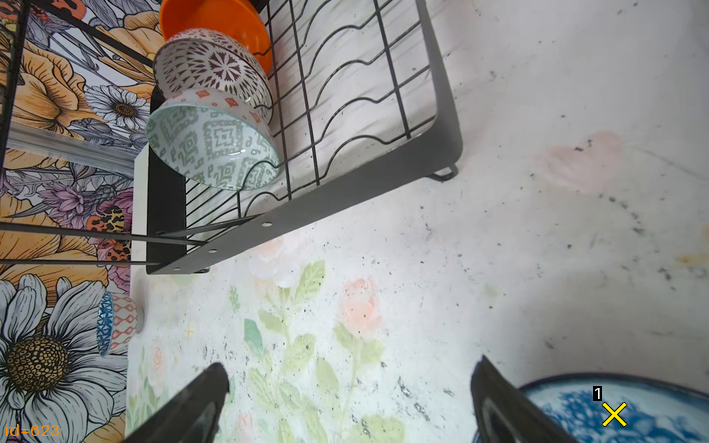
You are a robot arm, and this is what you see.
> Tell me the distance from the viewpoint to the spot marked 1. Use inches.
approx. 4.6in
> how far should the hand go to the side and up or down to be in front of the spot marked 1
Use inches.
5.1in right, 1.5in down
